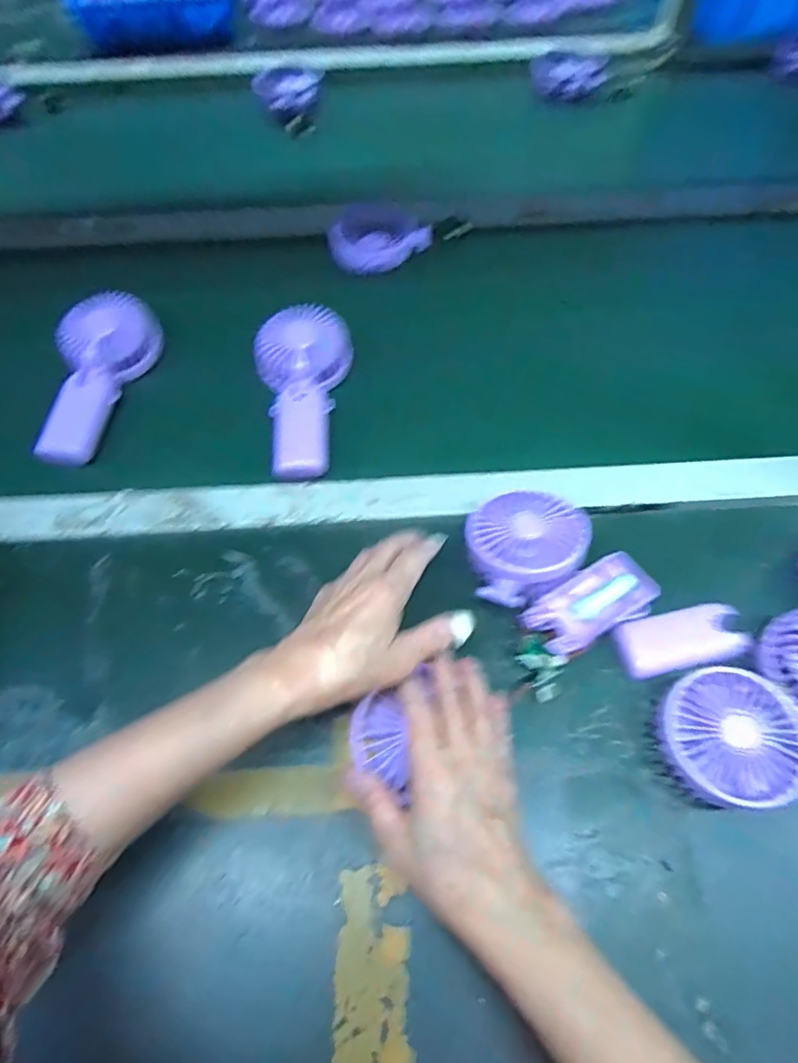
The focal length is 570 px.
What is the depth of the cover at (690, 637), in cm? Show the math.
Opposite edges: (623, 663), (747, 635)
Physical size: about 9.7 cm
Apparent size = sqrt((747 - 623)^2 + (663 - 635)^2) = 127 px
Depth = focal length * physical size / apparent size = 570 * 9.7 / 127 = 43.5 cm
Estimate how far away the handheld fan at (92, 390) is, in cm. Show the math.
Opposite edges: (139, 298), (35, 454)
Physical size: about 17.9 cm
Apparent size = sqrt((139 - 35)^2 + (454 - 298)^2) = 187 px
Depth = focal length * physical size / apparent size = 570 * 17.9 / 187 = 54.6 cm
